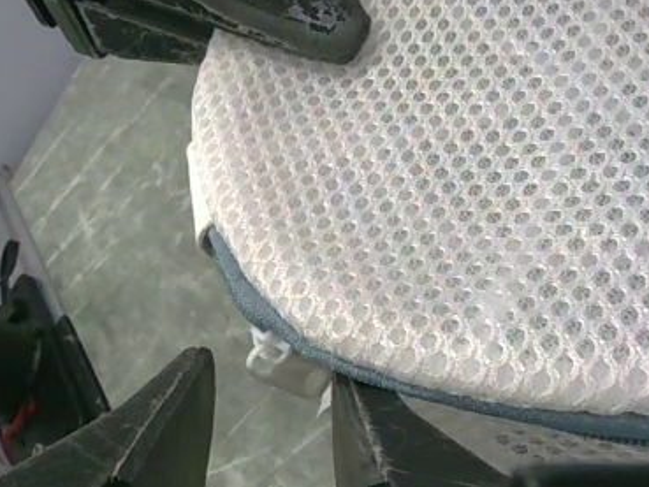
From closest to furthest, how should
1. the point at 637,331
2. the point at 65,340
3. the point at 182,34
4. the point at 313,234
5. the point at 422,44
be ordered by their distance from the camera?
the point at 637,331
the point at 313,234
the point at 422,44
the point at 182,34
the point at 65,340

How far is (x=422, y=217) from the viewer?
0.444 feet

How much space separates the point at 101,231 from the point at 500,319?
1.559 feet

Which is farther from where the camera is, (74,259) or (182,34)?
(74,259)

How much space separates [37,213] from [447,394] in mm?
597

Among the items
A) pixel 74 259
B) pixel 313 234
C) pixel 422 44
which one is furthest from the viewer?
pixel 74 259

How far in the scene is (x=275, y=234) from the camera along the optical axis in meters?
0.139

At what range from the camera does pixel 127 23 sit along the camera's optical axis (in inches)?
7.60

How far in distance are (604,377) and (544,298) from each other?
0.016 m

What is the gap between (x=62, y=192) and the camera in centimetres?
63.0

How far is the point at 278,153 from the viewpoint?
15.2cm

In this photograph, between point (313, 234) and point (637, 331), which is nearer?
point (637, 331)

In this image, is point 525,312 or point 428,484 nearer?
point 428,484

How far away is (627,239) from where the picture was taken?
0.119 meters

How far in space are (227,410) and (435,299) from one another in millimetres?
274

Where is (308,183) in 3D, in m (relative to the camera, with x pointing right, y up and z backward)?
(-0.003, 0.011, -0.146)

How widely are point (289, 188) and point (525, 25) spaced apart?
5.5 cm

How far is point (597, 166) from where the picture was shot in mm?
128

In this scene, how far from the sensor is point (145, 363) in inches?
17.57

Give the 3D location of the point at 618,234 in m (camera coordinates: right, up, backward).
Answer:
(0.046, 0.001, -0.120)

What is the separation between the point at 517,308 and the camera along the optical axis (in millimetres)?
118

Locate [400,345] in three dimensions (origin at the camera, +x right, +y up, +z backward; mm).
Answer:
(12, -16, -119)

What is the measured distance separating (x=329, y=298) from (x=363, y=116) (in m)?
0.044
